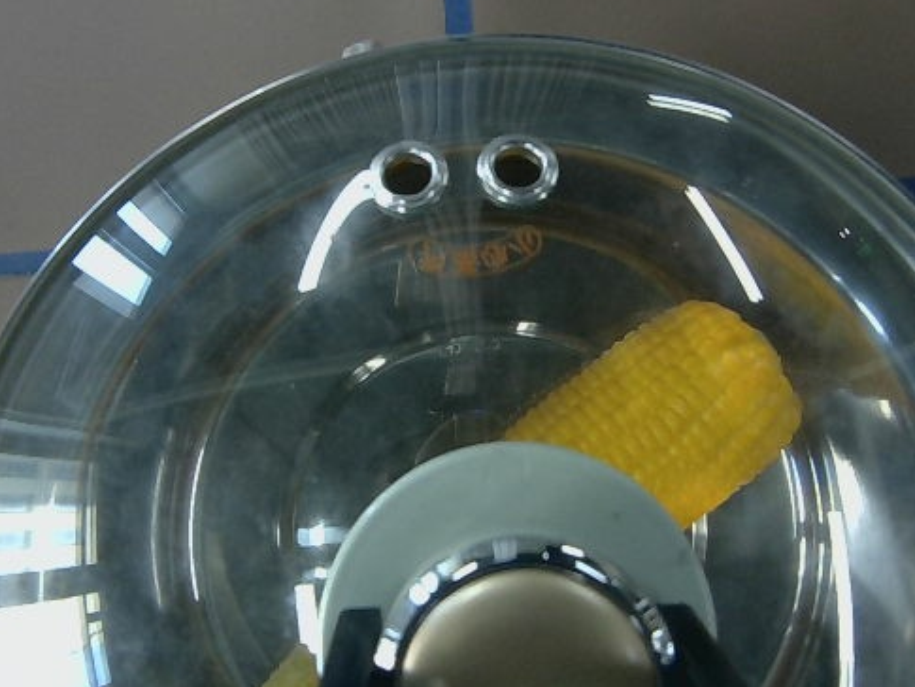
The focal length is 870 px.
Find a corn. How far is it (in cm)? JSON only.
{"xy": [685, 406], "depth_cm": 22.4}
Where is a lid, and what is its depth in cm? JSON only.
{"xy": [183, 336], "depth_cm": 22.8}
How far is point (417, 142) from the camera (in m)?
0.209
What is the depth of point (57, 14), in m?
0.331
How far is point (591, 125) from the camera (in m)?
0.201
